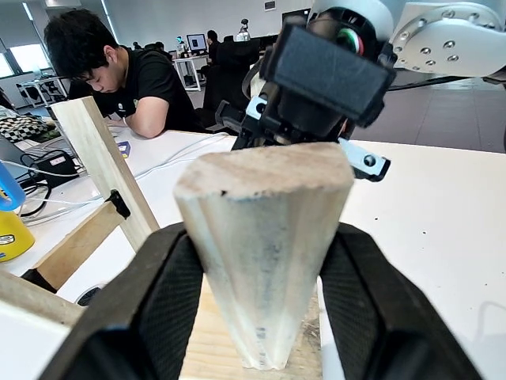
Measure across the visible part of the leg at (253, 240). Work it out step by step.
Physical span ≈ 5.0 cm
Edges: (181, 214), (321, 266)
Apparent span = √((321 - 181)² + (266 - 214)²) = 149 px
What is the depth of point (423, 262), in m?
0.30
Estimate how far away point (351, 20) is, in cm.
14.0
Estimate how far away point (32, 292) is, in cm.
15.2
